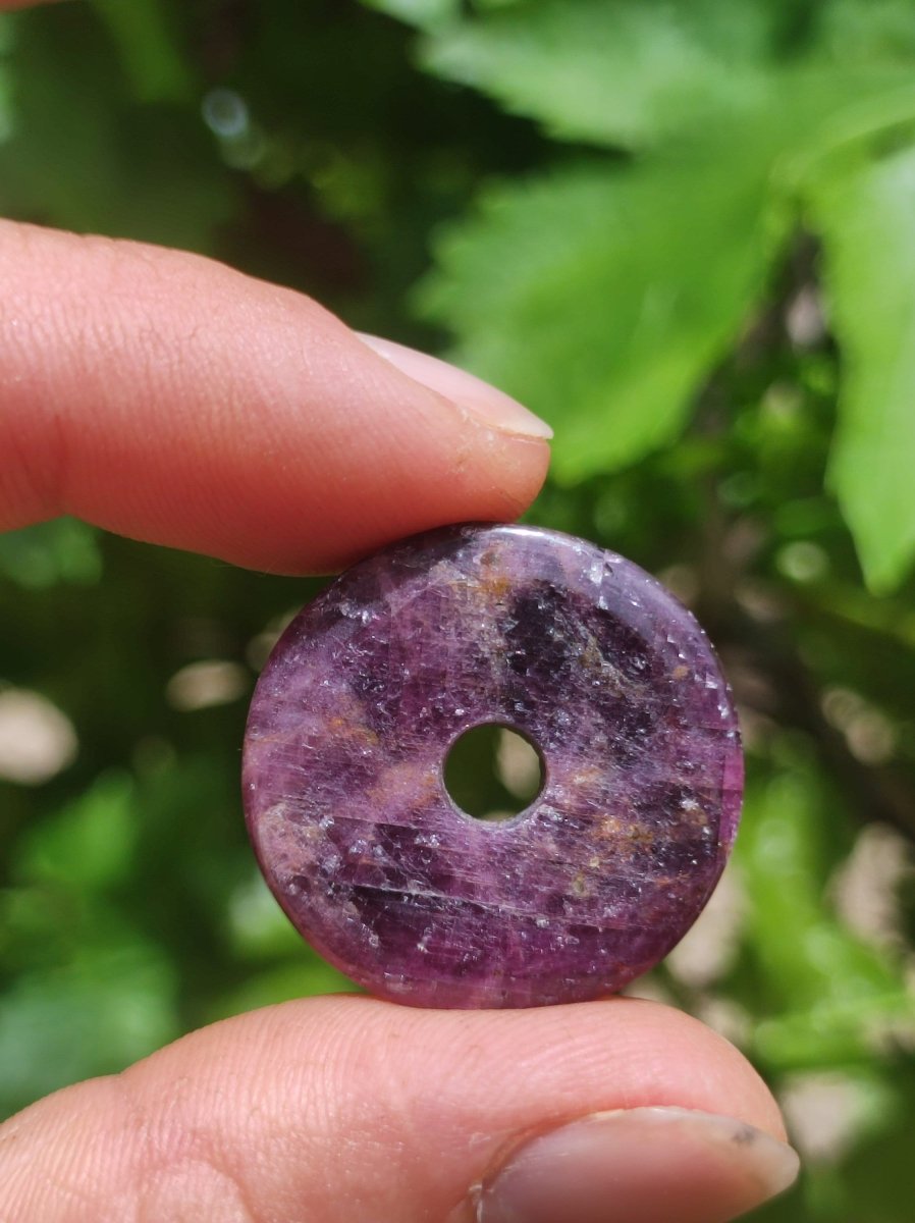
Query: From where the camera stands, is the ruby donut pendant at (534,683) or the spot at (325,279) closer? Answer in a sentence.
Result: The closer one is the ruby donut pendant at (534,683).
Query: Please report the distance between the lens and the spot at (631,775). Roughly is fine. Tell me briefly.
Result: Looks like 103mm.
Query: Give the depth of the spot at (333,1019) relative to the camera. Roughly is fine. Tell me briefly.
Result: 103mm.
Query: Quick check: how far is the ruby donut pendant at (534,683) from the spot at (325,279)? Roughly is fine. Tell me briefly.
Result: Straight line: 54mm.
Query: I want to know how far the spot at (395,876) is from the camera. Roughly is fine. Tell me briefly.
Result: About 103mm from the camera.
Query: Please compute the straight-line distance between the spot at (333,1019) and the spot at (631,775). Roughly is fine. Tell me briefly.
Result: Just about 23mm.
